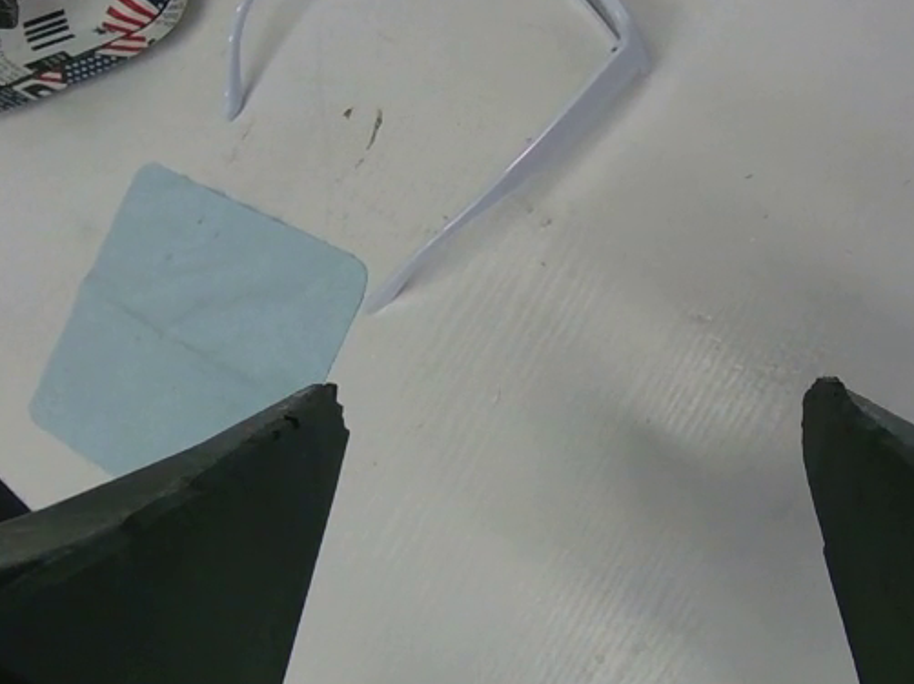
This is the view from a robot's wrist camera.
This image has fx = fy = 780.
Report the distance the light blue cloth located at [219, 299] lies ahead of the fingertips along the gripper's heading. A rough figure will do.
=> Approximately 14 cm
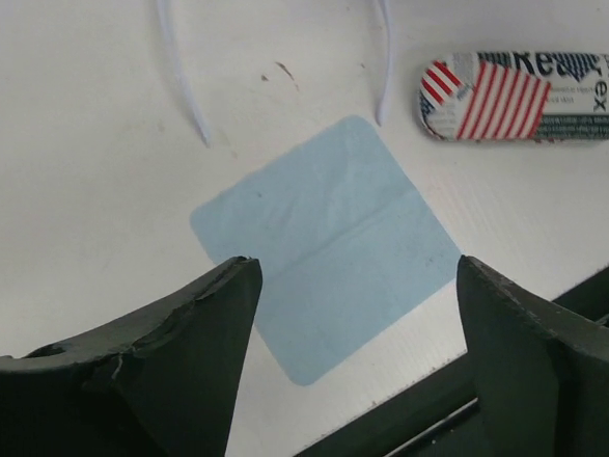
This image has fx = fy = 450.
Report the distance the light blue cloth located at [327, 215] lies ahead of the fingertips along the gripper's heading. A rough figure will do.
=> Approximately 11 cm
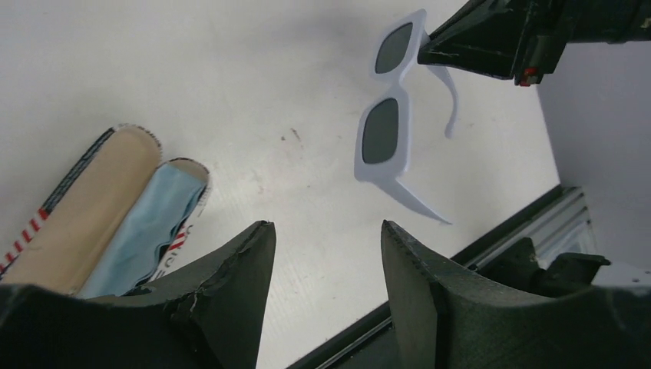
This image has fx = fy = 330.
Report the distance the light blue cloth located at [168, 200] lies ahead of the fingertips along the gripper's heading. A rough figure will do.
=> Approximately 10 cm
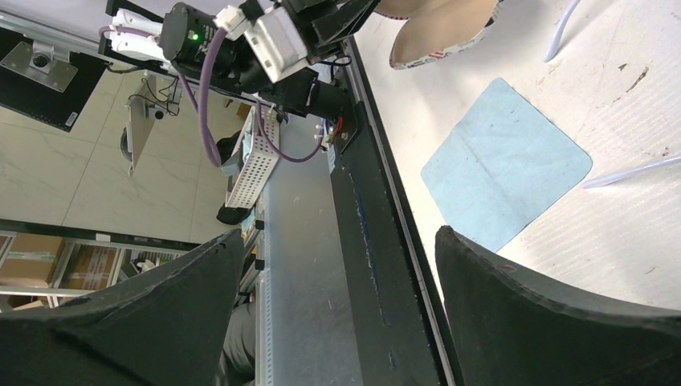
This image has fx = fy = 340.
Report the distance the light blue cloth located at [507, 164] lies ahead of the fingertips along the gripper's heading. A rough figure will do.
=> Approximately 13 cm
